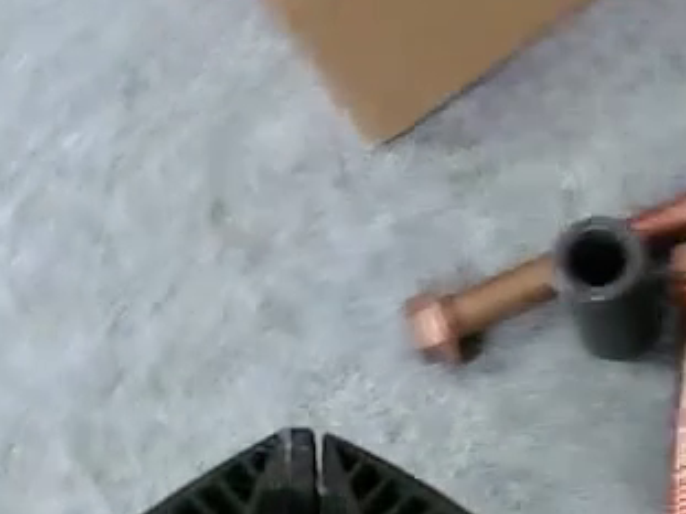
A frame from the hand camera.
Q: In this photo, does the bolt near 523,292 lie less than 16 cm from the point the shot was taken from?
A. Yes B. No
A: B. No
